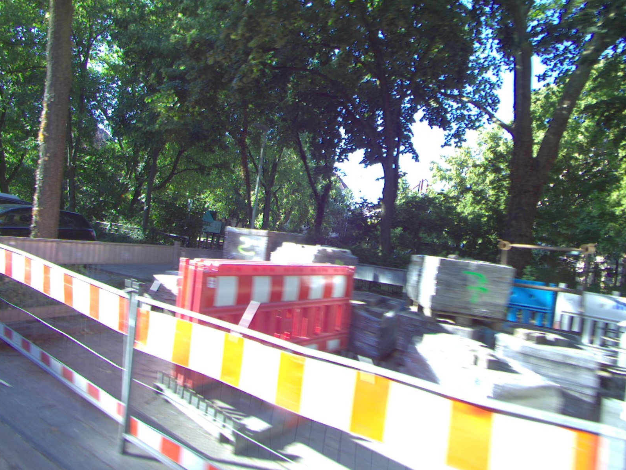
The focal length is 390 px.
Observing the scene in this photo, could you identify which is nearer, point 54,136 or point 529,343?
point 529,343

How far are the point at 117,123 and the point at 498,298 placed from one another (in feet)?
54.6

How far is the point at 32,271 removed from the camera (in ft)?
11.2

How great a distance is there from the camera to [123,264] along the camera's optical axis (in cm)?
544

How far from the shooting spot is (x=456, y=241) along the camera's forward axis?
44.4 feet

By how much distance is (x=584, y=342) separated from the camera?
4.82 metres

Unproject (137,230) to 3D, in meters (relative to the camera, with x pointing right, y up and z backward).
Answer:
(-8.71, 0.21, -19.31)

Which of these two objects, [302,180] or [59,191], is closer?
[59,191]

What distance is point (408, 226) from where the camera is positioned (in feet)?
45.2

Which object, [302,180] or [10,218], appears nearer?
[10,218]

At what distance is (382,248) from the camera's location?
38.7 ft

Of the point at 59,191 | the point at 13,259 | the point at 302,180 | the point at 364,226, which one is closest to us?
the point at 13,259

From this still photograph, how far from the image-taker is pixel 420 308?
478 centimetres

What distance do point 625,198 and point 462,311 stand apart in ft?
83.3

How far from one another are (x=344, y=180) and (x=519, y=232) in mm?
7719

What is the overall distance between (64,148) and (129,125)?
39.9ft

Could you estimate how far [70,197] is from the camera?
19923 mm

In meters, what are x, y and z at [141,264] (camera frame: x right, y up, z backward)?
(-2.53, -0.43, -5.70)

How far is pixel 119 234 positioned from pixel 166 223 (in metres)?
2.05

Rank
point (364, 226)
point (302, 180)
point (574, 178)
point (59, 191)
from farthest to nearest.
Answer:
point (302, 180), point (364, 226), point (574, 178), point (59, 191)

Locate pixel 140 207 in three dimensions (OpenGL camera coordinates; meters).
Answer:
(-8.80, 1.32, -19.85)

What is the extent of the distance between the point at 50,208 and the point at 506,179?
1276 centimetres

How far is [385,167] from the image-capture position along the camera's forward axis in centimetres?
1174
